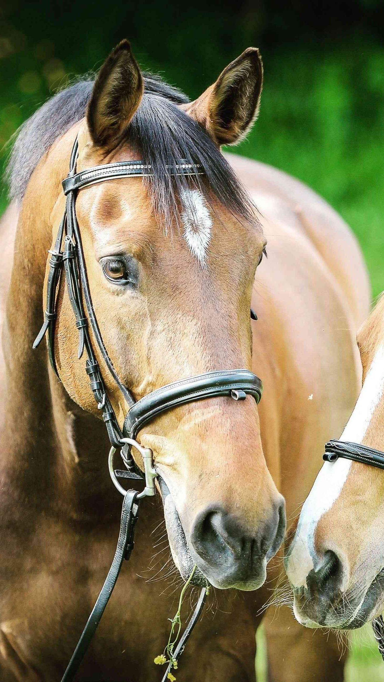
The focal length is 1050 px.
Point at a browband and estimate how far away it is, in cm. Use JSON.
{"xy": [123, 172], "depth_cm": 131.3}
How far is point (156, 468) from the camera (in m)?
1.276
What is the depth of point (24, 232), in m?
1.479
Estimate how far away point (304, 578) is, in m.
1.301
